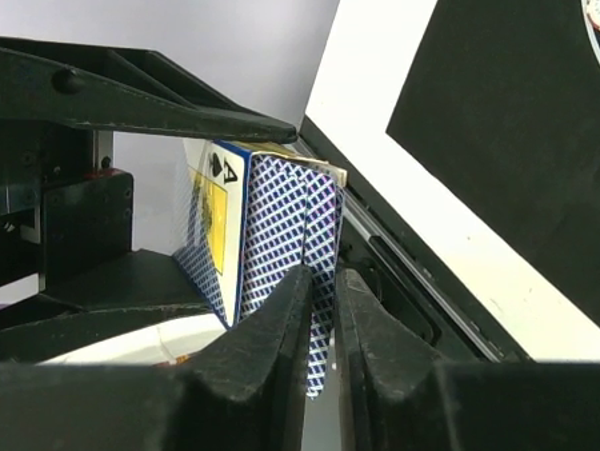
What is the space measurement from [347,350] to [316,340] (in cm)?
5.1

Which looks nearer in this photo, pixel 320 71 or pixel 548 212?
pixel 548 212

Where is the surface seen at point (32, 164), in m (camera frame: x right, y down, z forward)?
(-0.098, -0.022, 0.198)

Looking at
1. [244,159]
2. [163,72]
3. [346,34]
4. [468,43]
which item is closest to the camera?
[244,159]

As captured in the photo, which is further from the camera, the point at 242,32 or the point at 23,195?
the point at 242,32

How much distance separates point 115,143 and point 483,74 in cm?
45.3

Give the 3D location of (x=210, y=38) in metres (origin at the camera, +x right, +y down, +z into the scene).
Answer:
(-0.108, -0.226, 0.635)

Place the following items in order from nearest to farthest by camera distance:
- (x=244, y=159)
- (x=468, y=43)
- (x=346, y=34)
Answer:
(x=244, y=159) → (x=468, y=43) → (x=346, y=34)

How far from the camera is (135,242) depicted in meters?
0.758

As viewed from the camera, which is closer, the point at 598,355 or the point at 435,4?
the point at 598,355

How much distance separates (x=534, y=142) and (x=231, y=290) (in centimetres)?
29.9

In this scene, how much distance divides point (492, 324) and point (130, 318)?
32.1cm

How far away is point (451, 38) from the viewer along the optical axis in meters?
0.461

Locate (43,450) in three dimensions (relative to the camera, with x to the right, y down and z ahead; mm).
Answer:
(-15, 13, 32)

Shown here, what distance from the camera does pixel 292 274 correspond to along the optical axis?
0.138 m

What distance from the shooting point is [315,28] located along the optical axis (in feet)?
2.221

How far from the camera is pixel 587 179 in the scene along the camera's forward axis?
35.1cm

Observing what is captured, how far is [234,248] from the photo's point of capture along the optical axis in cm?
17.9

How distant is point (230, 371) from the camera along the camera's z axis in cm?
7.7

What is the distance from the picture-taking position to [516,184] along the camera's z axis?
1.324 feet

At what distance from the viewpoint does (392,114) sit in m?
0.536

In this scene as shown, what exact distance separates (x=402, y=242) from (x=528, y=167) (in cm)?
16.5

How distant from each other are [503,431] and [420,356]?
51 mm
